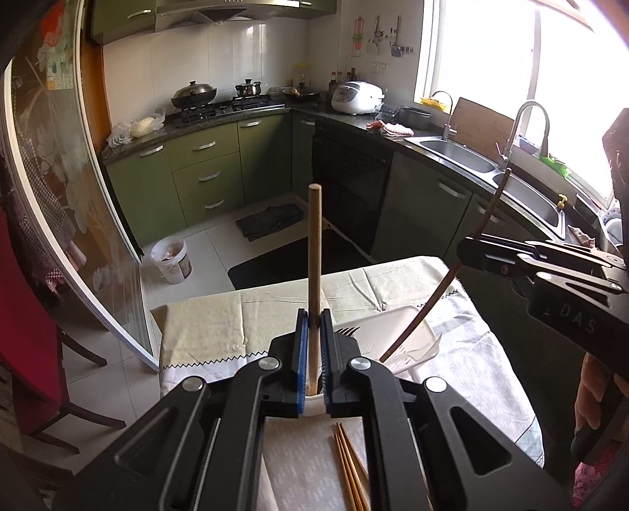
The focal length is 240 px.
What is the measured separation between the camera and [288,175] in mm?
1812

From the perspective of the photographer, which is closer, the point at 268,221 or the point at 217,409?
the point at 217,409

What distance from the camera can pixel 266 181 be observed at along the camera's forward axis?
173.8 cm

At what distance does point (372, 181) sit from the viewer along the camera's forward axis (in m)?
1.15

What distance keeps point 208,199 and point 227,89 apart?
95.6 centimetres

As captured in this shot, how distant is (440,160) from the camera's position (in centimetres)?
80.6

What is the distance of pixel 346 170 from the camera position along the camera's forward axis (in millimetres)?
1274

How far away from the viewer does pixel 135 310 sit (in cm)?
95.7

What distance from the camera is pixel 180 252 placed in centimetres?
124.4

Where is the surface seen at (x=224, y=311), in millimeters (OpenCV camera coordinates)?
(-157, 95, 406)

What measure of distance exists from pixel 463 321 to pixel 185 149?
1554 millimetres

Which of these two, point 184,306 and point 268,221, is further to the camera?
point 268,221

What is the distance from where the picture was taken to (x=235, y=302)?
42.1 cm

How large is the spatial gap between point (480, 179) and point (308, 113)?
3.508 feet

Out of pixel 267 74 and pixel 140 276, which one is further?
pixel 267 74

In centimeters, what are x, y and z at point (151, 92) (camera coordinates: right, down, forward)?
(-119.1, -122.3, 117.2)

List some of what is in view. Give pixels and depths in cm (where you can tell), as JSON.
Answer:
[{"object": "light wooden handle", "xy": [315, 252]}, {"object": "white tray", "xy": [385, 329], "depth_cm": 23.5}, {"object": "pale cloth", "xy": [236, 315], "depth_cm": 40.3}, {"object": "sink", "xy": [456, 151], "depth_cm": 102.5}]

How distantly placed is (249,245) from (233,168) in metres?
0.55
